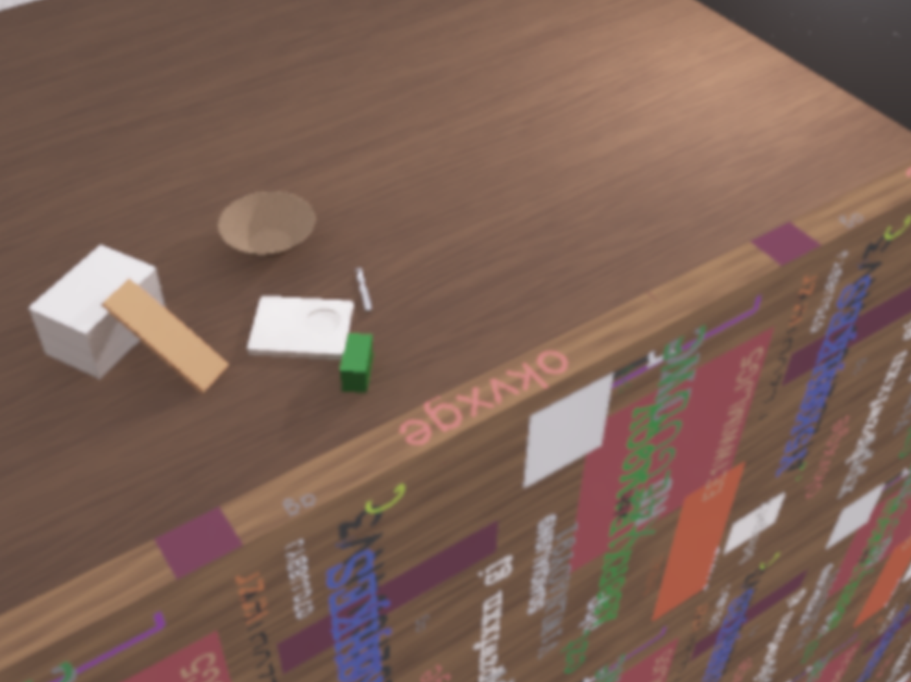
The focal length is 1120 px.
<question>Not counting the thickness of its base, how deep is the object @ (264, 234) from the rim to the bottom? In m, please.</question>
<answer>0.03m</answer>
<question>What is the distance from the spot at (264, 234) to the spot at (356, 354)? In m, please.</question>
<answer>0.24m</answer>
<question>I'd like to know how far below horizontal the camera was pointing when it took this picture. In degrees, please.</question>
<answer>46°</answer>
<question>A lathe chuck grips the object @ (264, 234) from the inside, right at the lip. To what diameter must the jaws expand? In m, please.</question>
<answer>0.10m</answer>
